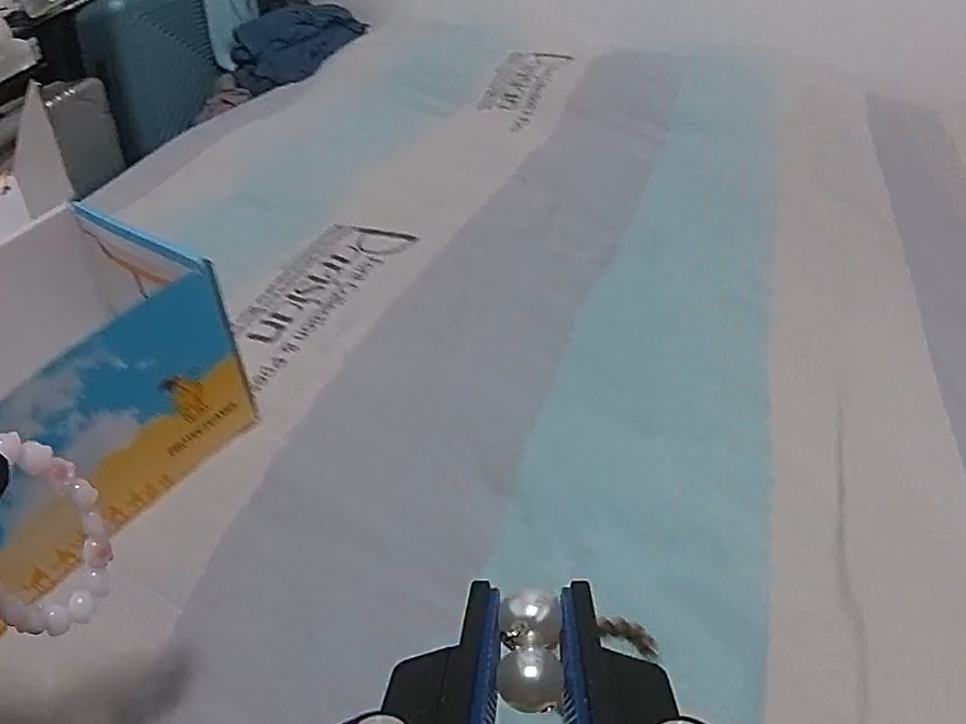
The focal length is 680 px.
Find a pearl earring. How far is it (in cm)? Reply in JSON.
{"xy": [532, 674], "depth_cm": 11.6}
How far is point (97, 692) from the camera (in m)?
0.274
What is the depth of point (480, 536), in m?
0.359
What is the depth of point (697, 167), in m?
0.744
